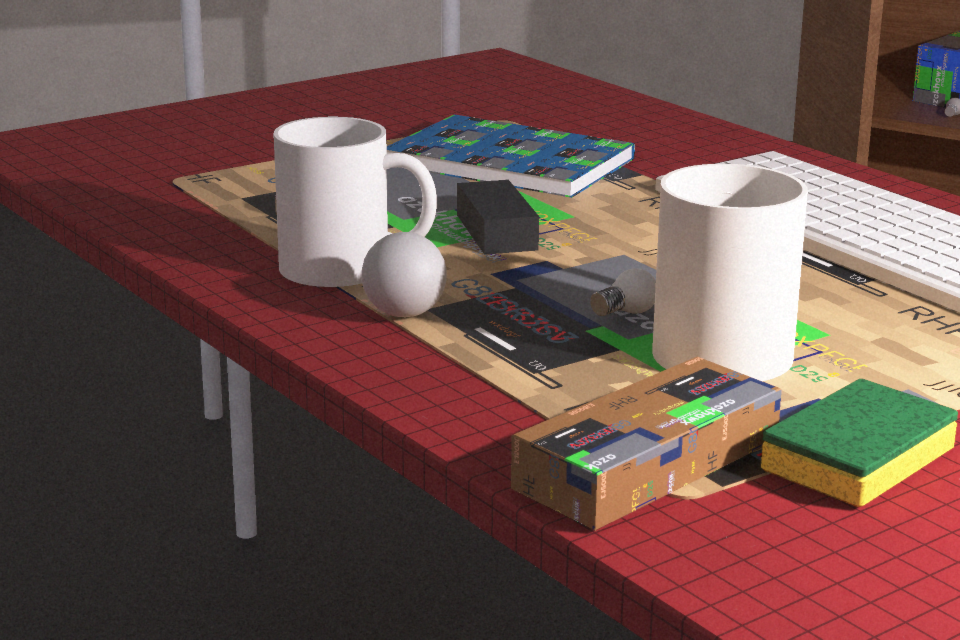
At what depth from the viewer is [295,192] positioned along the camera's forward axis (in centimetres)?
118.0

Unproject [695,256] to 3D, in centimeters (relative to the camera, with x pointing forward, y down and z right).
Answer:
(103.0, -3.8, 12.9)

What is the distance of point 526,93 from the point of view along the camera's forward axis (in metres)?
1.687

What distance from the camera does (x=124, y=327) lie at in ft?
9.857

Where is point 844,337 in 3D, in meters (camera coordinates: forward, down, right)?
(1.122, 0.011, 0.238)

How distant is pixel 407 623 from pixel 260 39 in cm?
185.6

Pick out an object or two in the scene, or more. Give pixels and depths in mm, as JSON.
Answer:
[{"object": "sponge", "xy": [858, 441], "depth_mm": 928}, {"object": "box", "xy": [643, 441], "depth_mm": 906}]

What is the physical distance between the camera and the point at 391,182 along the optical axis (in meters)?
1.417

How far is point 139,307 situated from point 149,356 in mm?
225

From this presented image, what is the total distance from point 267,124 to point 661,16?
2436 mm

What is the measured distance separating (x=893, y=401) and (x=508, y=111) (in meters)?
0.726

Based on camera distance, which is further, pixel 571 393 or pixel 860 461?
pixel 571 393

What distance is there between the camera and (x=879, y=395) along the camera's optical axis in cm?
98.2

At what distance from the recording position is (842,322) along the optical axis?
114.6cm

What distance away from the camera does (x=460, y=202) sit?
52.18 inches

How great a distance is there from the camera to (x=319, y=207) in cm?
117.7

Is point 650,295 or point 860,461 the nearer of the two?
point 860,461

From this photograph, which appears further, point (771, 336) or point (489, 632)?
point (489, 632)
